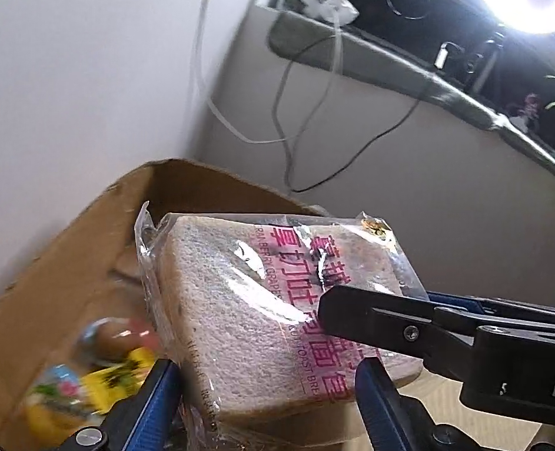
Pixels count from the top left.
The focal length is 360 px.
Input: Find the distance between point (158, 423) and the camera. A rough figure will do. Spell it out.
Output: eight centimetres
Input: Judging by depth only, is point (212, 1) nearer to the viewer than point (334, 156)?
Output: yes
Input: delta depth point (343, 9) vs point (229, 426)? A rough figure will do. Spell it out.
Output: forty-six centimetres
